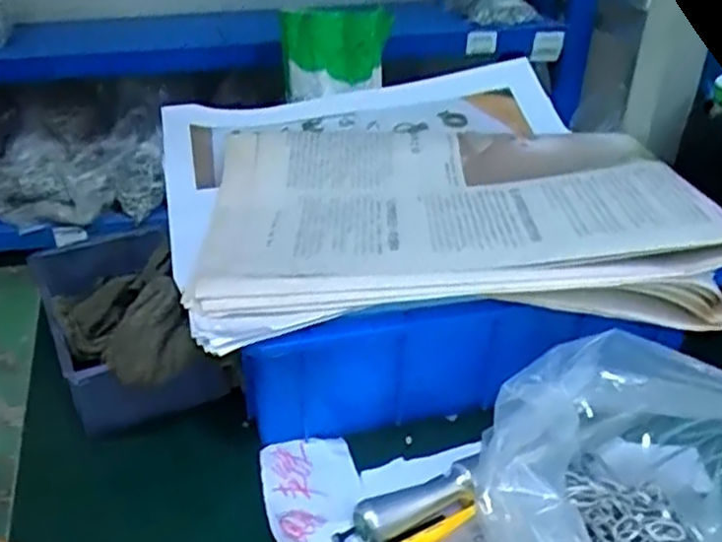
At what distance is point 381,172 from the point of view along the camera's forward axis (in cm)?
47.0

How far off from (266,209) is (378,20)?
1073 mm

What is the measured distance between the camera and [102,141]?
6.358 feet

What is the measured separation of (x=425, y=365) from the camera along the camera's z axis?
15.73 inches

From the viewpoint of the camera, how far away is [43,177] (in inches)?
80.53

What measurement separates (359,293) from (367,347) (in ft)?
0.104

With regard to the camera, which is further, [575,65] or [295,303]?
[575,65]

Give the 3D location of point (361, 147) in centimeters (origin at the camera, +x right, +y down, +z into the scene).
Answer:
(0.1, -8.6, 49.7)

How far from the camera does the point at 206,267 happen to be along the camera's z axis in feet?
1.251

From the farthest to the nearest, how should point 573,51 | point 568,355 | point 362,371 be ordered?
1. point 573,51
2. point 362,371
3. point 568,355

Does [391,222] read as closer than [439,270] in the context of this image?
No

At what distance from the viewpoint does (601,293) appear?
36.5cm

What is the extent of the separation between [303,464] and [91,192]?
1.790 metres

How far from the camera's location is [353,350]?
37.1 cm

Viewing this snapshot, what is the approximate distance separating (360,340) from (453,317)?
0.171 feet

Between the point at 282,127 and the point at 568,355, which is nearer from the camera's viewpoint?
the point at 568,355

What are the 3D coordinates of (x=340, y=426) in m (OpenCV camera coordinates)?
(-0.012, 0.088, 0.408)

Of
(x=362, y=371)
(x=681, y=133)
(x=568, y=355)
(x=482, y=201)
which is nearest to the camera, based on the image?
(x=568, y=355)

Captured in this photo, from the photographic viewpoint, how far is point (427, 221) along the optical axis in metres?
0.408

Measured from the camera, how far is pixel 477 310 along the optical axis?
0.384m

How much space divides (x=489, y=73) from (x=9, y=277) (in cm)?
187.3

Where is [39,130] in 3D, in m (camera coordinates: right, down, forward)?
(-0.981, -0.429, 2.132)

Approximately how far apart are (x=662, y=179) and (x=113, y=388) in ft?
1.078
